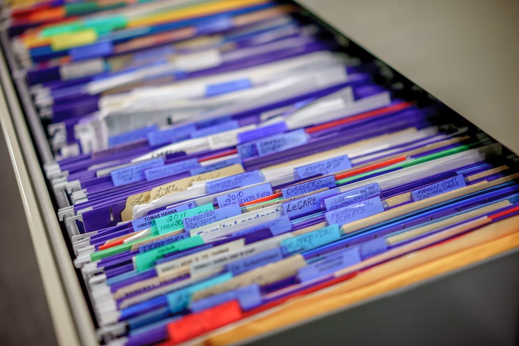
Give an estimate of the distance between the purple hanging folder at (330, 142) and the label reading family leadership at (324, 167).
1.6 in
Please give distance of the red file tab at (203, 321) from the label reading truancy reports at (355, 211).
6.1 in
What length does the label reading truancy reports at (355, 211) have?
1.8 in
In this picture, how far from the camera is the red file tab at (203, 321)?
20.4 in
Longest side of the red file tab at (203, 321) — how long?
2.2 in
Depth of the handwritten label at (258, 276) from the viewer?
21.4 in
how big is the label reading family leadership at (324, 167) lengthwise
2.0 in
